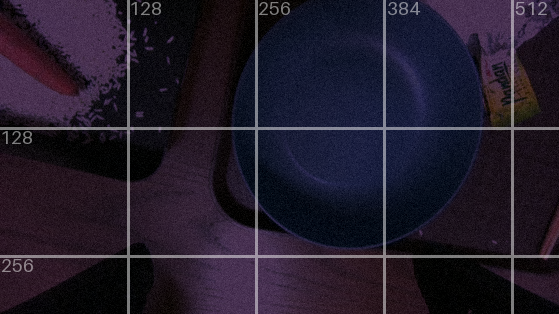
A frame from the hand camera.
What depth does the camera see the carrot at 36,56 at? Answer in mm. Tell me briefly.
212 mm, roughly.

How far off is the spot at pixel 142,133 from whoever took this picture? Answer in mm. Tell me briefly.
247 mm.

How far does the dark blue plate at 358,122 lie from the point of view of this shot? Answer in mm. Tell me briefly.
Around 265 mm.

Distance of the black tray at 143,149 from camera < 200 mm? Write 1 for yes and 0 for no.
0

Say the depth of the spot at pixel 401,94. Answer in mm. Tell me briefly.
Looks like 263 mm.

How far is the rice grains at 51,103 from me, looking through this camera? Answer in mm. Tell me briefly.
Close to 234 mm.

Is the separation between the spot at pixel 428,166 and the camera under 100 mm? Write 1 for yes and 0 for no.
0

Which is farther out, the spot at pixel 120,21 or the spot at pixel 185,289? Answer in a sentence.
That's the spot at pixel 185,289.

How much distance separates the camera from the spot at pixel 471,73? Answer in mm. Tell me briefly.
Somewhere near 222 mm.

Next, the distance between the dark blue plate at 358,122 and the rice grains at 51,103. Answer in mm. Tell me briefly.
About 266 mm, straight-line.

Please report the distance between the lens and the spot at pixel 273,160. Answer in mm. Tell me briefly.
Depth: 256 mm.

